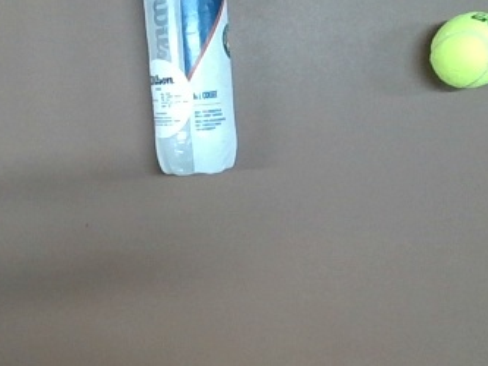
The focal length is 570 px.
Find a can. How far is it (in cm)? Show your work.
Position in the image: (186, 47)
Endpoints: (146, 52), (228, 46)
Size in the image = √((228 − 146)² + (52 − 46)²) = 82 px
Real size ≈ 6.9 cm
Distance from the camera = focal length × real size / size in the image = 570 × 6.9 / 82 = 48.0 cm
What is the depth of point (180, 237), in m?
0.585
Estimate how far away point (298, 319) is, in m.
0.599
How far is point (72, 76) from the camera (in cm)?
55.5
